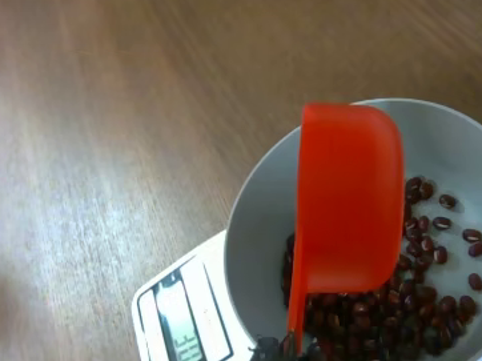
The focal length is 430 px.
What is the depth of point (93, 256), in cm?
32.8
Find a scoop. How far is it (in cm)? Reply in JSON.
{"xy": [350, 197], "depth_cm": 10.7}
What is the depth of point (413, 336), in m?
0.178
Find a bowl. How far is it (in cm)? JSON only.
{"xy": [457, 155], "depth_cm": 18.4}
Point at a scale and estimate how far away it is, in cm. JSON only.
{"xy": [193, 343], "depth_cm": 24.4}
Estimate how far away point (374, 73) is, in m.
0.309
